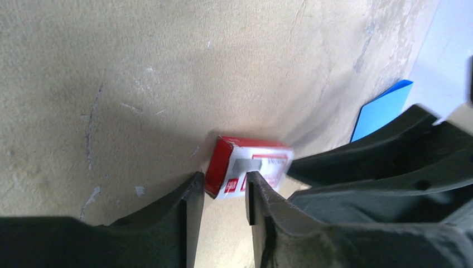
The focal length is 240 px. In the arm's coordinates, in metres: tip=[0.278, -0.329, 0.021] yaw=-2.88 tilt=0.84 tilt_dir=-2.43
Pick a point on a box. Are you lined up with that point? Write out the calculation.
Box: at (242, 156)
Spot straight below the gripper: (227, 176)
Error right in the image ≈ 0.011 m
Error up in the image ≈ 0.011 m
Image right, in the arm's axes = (cos(yaw), sin(yaw)) = (cos(-2.88), sin(-2.88)) = (-0.966, -0.259)
Image up, in the arm's axes = (-sin(yaw), cos(yaw)) = (0.259, -0.966)
Move = error right × image right + error up × image up = 0.011 × (-0.966, -0.259) + 0.011 × (0.259, -0.966) = (-0.008, -0.013) m
New position = tip + move = (0.278, -0.329) + (-0.008, -0.013) = (0.270, -0.342) m
Length of the move = √((-0.008)² + (-0.013)²) = 0.015 m
Lined up (within 0.02 m)? 0.015 < 0.02, so yes
